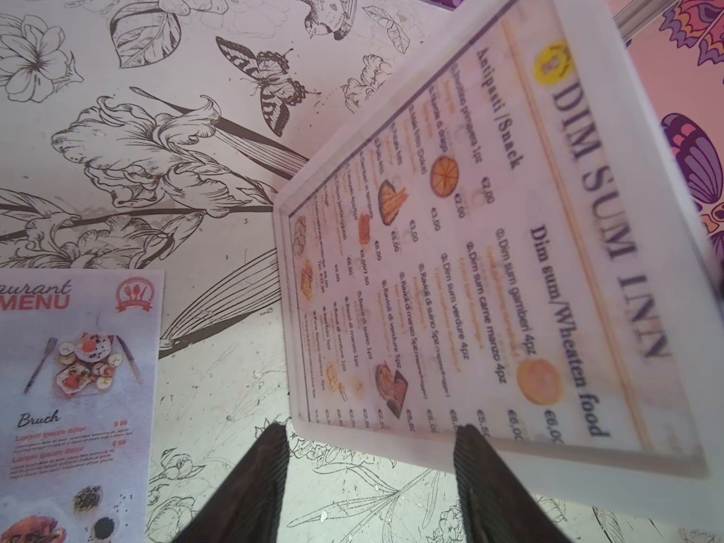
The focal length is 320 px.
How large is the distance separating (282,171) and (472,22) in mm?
190

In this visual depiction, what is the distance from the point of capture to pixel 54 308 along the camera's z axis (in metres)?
0.19

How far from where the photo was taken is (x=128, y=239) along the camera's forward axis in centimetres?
21.8

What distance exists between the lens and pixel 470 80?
11.8 centimetres

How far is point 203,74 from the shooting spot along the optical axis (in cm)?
26.5

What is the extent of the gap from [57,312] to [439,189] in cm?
22.8

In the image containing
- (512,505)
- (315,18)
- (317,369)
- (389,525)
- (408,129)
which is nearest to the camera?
(512,505)

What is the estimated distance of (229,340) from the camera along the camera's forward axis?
0.23 meters

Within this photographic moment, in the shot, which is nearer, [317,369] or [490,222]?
[490,222]

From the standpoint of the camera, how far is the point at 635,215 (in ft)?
0.27

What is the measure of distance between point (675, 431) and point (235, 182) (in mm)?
272

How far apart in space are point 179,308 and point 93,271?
0.174ft

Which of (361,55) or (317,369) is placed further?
(361,55)

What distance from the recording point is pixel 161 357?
21.0 cm

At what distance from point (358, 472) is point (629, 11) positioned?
0.76 m

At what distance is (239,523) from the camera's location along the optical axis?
6.6cm

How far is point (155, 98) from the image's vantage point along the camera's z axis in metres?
0.24

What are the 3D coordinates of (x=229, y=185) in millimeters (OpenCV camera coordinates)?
(-103, -64, 252)

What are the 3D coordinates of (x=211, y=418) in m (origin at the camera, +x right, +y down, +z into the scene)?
(-0.097, 0.089, 0.212)

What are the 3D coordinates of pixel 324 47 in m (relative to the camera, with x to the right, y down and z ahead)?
(-0.038, -0.216, 0.322)

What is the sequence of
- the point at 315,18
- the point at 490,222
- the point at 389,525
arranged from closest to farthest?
the point at 490,222
the point at 389,525
the point at 315,18

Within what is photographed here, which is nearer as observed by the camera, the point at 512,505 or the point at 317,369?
the point at 512,505
